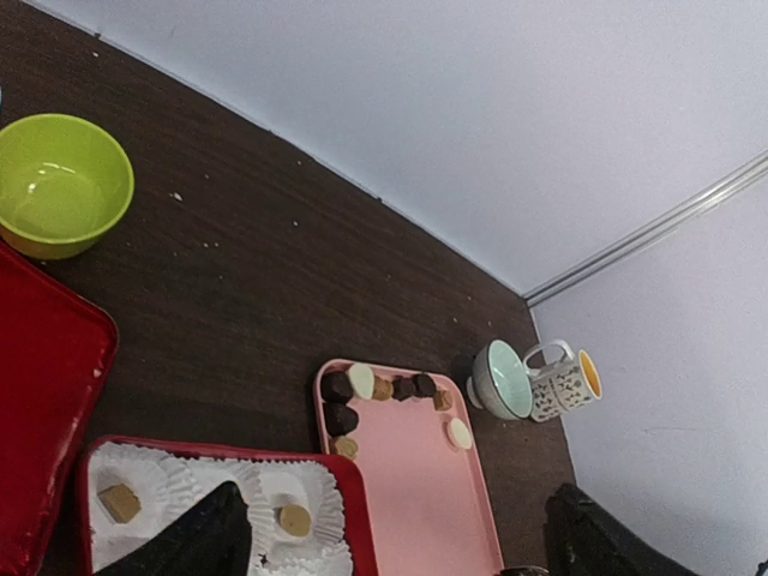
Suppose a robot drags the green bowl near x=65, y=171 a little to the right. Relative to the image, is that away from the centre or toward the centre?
toward the centre

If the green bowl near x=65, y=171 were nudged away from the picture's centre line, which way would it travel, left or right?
left

